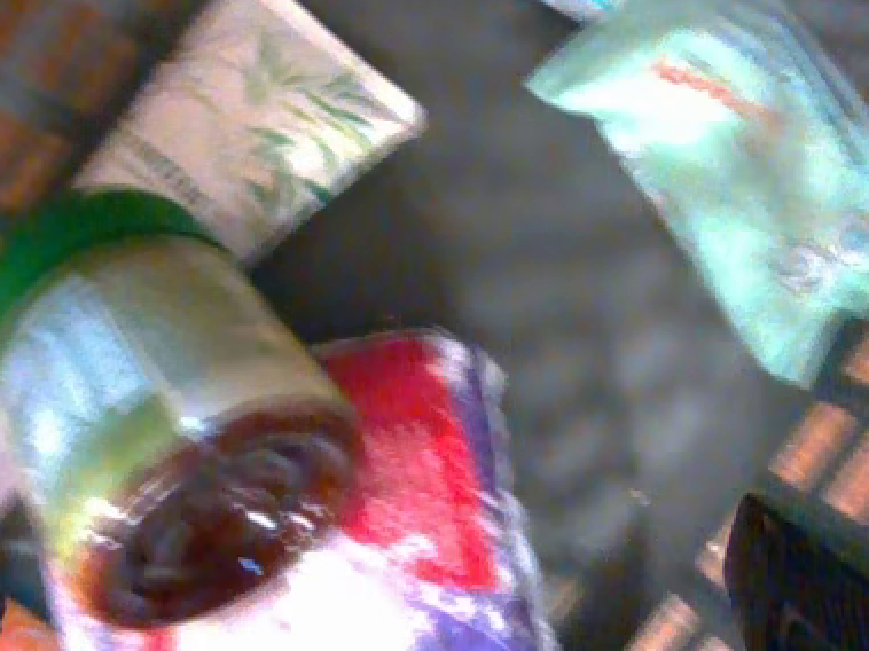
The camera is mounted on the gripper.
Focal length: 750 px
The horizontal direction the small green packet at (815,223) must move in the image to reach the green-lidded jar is left.
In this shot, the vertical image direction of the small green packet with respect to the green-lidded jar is up.
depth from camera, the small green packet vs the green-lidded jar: farther
